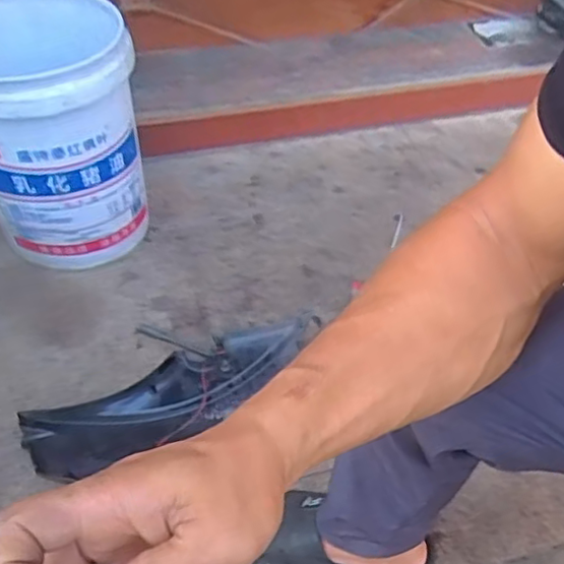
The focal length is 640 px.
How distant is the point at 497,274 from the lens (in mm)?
359

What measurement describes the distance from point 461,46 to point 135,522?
1.48m

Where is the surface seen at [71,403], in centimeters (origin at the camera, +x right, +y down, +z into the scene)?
(-29.4, 17.7, 90.5)

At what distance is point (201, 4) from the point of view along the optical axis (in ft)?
5.19

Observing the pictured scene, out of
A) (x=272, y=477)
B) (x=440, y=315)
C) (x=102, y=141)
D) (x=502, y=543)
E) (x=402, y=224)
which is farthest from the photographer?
(x=402, y=224)

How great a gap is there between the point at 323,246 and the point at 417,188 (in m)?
0.25

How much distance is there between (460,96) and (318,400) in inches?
50.97

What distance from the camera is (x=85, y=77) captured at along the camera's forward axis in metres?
0.94

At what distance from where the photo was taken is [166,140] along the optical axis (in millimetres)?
1322

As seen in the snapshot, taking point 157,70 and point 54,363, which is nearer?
point 54,363

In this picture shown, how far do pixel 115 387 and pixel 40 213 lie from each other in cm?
30.0

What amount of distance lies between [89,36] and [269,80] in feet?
1.35

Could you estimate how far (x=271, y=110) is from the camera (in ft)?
4.49

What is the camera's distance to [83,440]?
874mm

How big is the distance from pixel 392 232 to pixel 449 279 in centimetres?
89.3

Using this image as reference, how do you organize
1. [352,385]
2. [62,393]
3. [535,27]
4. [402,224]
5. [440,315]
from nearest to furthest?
[352,385]
[440,315]
[62,393]
[402,224]
[535,27]

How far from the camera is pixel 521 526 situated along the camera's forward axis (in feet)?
2.57

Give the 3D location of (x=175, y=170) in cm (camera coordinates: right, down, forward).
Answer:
(-19.8, -19.3, 132.1)

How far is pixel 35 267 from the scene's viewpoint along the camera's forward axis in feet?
3.73

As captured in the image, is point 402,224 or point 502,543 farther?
point 402,224

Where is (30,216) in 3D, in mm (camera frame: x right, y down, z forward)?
(-379, -84, 1055)

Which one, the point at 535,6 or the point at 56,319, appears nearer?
the point at 56,319

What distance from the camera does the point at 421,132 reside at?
4.756ft
